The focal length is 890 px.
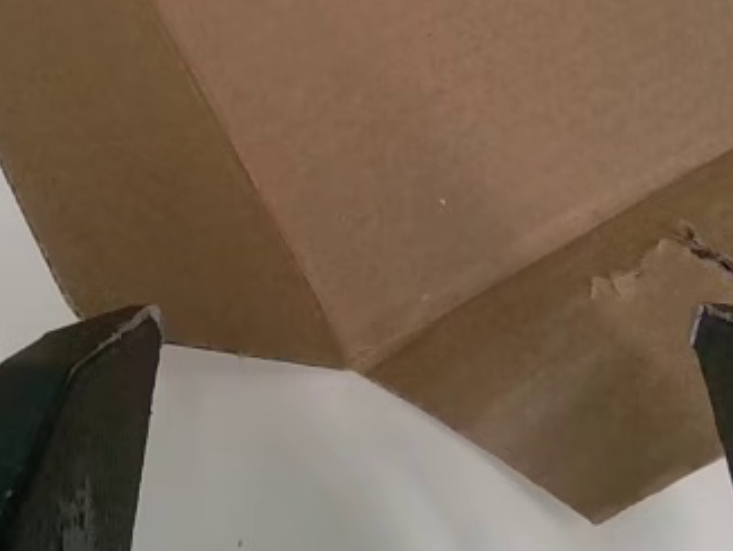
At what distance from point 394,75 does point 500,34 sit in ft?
0.061

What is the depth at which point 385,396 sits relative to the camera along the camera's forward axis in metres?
0.136

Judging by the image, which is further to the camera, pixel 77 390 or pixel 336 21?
pixel 336 21

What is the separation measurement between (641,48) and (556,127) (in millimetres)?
20

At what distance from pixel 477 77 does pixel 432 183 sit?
0.019m

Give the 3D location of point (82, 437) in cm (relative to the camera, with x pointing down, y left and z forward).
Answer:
(1.3, 2.3, 7.3)

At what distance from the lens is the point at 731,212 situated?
0.438 feet

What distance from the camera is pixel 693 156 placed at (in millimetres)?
137

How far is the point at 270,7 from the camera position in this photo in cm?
14.4

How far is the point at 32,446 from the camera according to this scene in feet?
0.216

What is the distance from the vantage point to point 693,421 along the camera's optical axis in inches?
4.90

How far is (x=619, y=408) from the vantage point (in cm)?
12.7

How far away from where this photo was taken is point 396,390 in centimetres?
13.5

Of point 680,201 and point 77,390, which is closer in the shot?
point 77,390

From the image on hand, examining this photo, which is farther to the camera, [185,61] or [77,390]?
[185,61]

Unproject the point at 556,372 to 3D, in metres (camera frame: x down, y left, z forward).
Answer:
(0.014, -0.027, 0.129)

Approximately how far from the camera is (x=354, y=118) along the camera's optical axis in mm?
139

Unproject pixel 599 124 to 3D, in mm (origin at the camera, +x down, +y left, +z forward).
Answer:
(-23, -36, 138)

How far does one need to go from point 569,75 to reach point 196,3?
6.1 cm

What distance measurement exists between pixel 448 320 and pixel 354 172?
2.7 cm
